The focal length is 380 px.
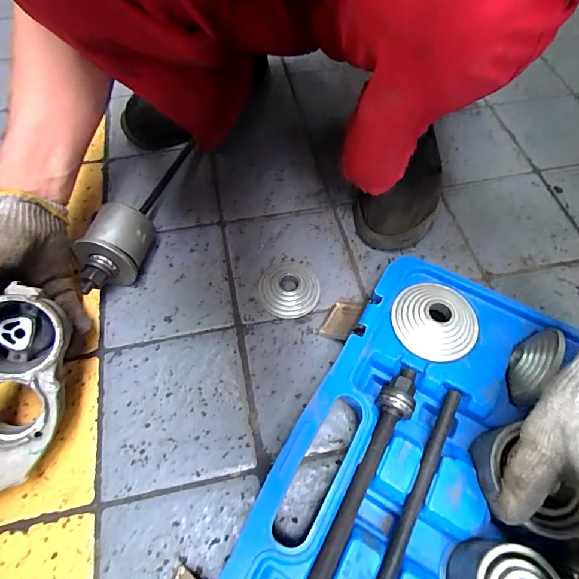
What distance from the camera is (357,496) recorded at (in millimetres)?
322

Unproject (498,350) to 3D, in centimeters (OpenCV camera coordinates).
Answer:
(20.9, 6.1, 38.2)

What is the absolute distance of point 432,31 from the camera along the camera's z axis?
174mm

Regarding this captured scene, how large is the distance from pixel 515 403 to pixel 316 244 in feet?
0.928

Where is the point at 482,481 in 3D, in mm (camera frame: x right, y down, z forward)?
(164, 163, 323)

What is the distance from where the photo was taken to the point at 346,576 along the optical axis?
295 mm

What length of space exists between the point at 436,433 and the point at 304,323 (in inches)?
6.99

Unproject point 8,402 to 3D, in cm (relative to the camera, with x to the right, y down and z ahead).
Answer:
(-29.0, 11.6, 39.4)

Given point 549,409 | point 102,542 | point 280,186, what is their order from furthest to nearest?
point 280,186 → point 102,542 → point 549,409

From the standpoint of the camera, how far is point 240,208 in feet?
1.710

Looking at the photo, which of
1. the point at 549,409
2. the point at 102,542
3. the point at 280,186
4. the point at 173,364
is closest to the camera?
the point at 549,409

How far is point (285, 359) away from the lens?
42.5cm

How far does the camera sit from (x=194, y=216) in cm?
52.2

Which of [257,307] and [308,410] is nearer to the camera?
[308,410]

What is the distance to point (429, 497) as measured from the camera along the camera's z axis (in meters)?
0.322

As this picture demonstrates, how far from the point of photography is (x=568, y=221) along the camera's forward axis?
1.691 ft

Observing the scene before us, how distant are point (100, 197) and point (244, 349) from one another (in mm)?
309

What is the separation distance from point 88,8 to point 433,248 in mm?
424

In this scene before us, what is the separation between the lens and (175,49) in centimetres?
31.8

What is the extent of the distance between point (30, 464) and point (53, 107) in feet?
1.133

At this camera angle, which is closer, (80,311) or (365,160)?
(365,160)

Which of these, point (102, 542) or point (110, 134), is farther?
point (110, 134)

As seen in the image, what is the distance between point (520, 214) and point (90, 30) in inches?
20.91
